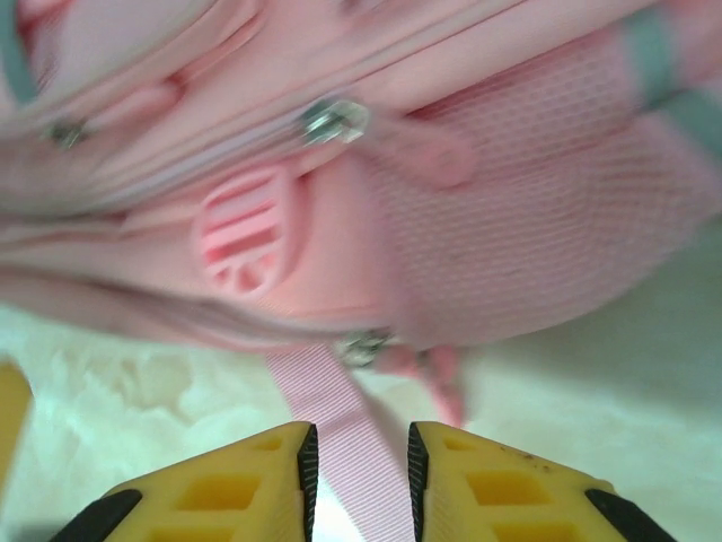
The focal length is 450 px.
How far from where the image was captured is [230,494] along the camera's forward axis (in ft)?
0.233

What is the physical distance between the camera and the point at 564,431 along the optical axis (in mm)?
137

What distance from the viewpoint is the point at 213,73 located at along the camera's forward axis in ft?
0.423

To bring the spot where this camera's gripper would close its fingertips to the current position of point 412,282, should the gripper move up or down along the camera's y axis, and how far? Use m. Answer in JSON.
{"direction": "up", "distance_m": 0.034}

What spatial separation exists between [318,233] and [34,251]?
0.372 feet

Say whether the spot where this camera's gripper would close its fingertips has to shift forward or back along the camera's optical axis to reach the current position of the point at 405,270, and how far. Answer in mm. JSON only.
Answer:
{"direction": "forward", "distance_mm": 22}

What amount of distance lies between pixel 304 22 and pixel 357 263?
0.218ft

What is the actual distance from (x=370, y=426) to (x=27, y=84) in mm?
158

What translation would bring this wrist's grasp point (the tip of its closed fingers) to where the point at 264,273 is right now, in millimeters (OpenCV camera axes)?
(-28, -36, 30)

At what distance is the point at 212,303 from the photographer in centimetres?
14.2

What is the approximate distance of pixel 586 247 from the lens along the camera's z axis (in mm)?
102

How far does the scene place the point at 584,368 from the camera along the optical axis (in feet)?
0.446

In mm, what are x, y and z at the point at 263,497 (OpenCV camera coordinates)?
(-14, 31, 62)

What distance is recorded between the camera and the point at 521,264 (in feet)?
0.349

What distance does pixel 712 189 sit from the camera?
0.293ft

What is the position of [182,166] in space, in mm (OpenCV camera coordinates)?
(-55, -33, 135)

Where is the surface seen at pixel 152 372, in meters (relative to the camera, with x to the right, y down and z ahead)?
(-0.090, 0.042, 0.191)

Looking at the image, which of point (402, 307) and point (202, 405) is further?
point (202, 405)

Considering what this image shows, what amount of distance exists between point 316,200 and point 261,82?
0.035 meters

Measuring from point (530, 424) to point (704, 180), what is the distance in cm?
8.5

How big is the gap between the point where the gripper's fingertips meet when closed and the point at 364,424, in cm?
6.7

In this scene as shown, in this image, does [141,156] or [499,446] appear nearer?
[499,446]

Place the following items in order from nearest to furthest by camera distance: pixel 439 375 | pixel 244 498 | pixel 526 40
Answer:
pixel 244 498 → pixel 526 40 → pixel 439 375

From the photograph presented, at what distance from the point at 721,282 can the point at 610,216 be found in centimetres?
5.6

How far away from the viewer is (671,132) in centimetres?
9.2

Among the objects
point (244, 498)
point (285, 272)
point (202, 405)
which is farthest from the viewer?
point (202, 405)

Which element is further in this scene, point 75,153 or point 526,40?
point 75,153
